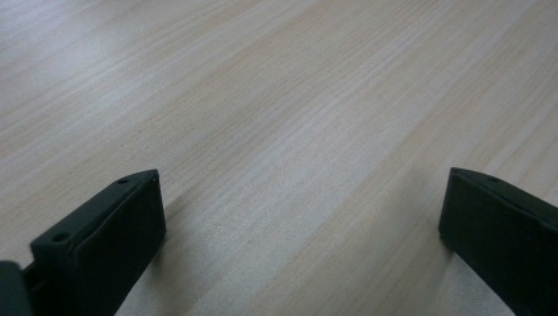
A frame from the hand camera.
**Question:** How far does the camera sit from the point at (411,112)? [centimeters] Leave out the unit.
**Answer:** 12.1

**Question:** Does the point at (479,250) appear closer to the camera than the point at (449,33) in this picture?
**Answer:** yes

**Question:** Is the point at (523,269) more than 11 cm from where the picture was taken?
**Answer:** no

**Question:** Range to the point at (332,19)? [centimeters] Leave out the unit.
**Answer:** 14.7

**Question:** Find the depth of the point at (334,104). [centimeters] Leave out the unit.
**Answer:** 12.3

**Question:** Estimate the camera's range to the point at (474,162). [centimeters] Leave out the unit.
**Answer:** 11.1

